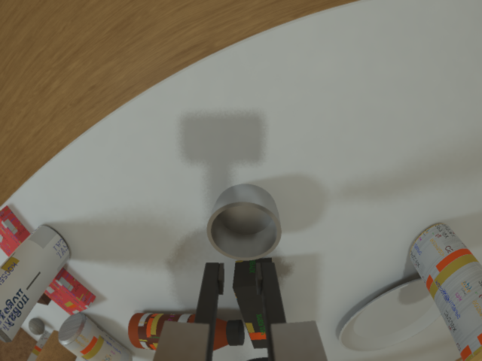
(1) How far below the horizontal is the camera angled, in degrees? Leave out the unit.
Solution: 64
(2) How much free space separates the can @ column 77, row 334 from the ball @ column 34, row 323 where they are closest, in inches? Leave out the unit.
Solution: 6.3
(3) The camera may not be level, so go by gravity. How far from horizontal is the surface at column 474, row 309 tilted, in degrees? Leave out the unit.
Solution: 90
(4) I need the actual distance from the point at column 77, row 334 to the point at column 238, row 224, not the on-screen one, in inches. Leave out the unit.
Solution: 12.0
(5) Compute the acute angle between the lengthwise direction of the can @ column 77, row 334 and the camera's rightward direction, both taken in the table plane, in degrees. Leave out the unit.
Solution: 66
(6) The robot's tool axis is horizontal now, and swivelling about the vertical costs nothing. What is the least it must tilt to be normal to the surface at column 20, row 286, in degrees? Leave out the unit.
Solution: 0
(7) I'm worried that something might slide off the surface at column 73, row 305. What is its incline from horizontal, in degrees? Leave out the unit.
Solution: 0
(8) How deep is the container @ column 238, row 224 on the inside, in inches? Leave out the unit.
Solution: 1.0
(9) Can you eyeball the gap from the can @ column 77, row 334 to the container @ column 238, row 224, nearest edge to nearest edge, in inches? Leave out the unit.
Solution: 11.2
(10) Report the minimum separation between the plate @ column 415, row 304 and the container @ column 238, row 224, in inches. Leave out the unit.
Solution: 5.8
